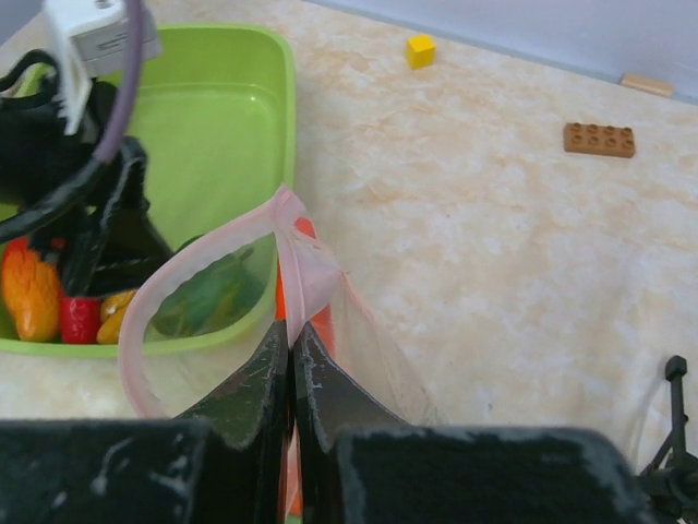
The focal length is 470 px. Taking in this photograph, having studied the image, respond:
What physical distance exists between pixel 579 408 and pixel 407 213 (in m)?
0.221

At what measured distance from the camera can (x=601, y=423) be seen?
0.379 m

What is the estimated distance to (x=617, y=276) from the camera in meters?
0.439

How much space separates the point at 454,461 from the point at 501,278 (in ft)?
1.390

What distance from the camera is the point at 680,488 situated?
29.3 cm

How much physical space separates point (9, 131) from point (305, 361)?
0.222 m

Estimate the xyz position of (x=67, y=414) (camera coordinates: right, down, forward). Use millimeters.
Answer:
(-238, 129, 374)

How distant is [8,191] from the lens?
0.780ft

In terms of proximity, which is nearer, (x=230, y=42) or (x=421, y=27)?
(x=230, y=42)

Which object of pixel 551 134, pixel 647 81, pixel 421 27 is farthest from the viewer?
pixel 421 27

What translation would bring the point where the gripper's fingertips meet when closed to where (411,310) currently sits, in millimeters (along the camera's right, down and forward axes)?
(72, 21, 273)

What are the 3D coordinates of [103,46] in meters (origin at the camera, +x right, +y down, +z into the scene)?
(-0.121, -0.106, 0.221)

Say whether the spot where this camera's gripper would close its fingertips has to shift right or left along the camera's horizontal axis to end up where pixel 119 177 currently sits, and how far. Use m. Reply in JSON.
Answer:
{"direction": "left", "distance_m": 0.102}

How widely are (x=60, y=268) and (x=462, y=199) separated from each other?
36.0cm

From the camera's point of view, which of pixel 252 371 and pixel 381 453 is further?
pixel 252 371

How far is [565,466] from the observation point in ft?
0.109

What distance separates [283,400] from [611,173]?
497mm

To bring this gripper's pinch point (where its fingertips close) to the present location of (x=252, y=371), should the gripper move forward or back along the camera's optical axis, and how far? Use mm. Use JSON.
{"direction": "back", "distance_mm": 47}

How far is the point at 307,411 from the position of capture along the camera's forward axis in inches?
3.21

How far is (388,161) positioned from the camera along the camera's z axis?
50.0 cm

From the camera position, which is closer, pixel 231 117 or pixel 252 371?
pixel 252 371

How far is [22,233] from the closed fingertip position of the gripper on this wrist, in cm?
16.7

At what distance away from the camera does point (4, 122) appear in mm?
226

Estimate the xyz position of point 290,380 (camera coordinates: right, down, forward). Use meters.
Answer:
(-0.014, 0.028, 0.109)

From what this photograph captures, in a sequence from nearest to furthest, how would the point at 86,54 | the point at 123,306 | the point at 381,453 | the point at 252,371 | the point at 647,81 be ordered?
the point at 381,453 → the point at 252,371 → the point at 86,54 → the point at 123,306 → the point at 647,81

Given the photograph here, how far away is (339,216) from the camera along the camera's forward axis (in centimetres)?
46.7

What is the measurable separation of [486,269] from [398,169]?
0.137 metres
